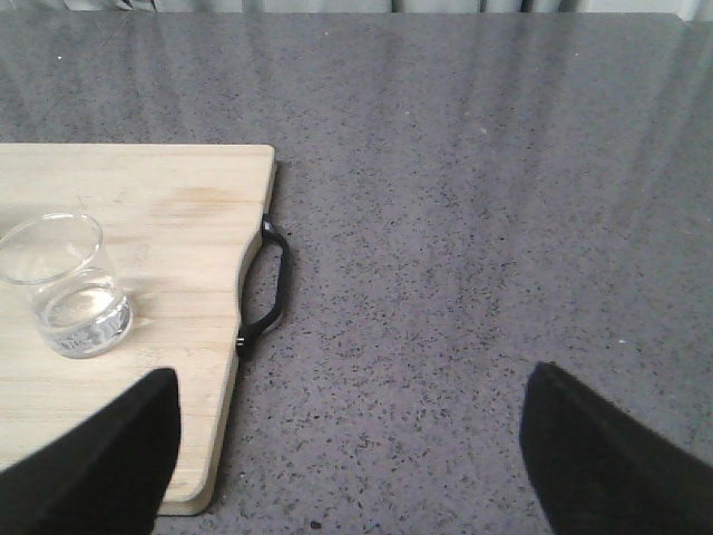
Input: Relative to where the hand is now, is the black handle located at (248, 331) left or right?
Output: left
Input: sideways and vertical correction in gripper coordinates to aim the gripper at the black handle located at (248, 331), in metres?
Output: 0.060m left / 0.075m down
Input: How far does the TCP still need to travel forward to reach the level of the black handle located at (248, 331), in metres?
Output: 0.172m
